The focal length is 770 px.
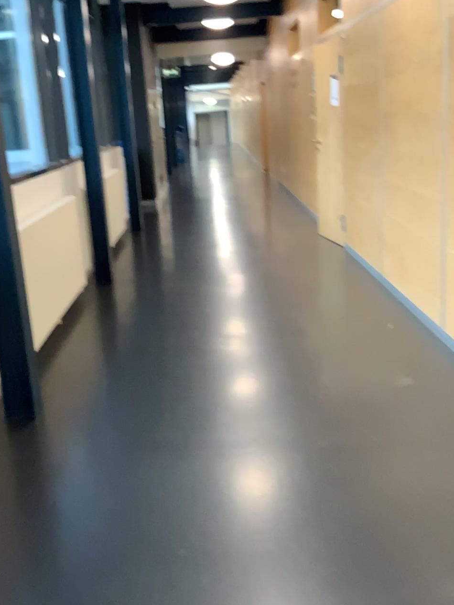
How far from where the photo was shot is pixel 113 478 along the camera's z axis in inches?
123

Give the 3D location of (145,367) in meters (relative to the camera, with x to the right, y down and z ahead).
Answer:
(-0.48, 0.38, 4.45)

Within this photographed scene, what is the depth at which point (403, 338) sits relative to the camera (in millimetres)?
4613

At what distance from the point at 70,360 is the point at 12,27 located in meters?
2.01

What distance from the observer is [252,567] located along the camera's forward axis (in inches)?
96.7

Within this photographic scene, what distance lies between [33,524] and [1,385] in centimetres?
115

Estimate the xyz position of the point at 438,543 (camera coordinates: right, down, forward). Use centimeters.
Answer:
(70, 79, 254)

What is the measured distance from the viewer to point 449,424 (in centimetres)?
352

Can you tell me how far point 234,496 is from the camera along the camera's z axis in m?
2.91

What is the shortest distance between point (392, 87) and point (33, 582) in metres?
3.89

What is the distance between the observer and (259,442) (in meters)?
3.37

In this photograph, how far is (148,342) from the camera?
484cm

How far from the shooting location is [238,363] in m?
4.35

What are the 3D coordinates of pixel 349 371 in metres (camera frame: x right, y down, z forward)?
(0.66, 0.37, 4.15)

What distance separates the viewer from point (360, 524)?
8.73 ft
